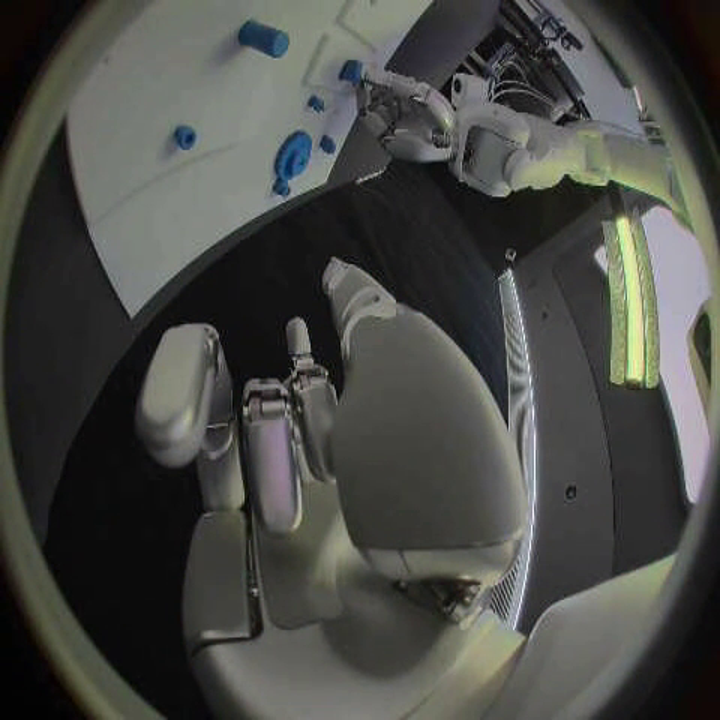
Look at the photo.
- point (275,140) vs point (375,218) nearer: point (275,140)
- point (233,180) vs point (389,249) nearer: point (233,180)
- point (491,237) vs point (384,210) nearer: point (384,210)
